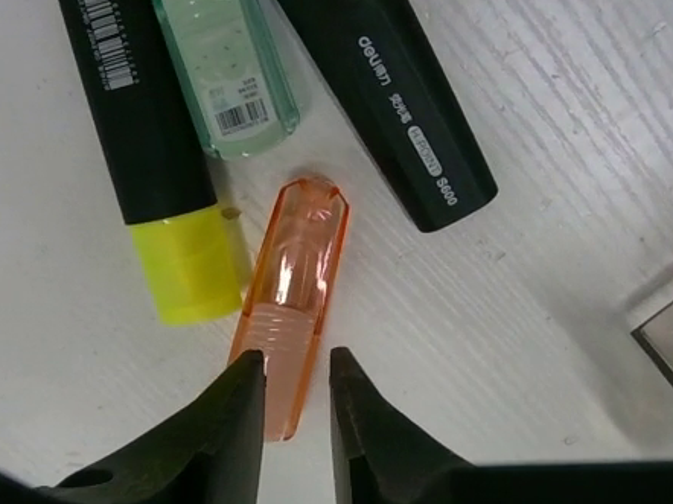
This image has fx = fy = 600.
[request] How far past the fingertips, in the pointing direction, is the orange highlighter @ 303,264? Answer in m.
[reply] 0.034
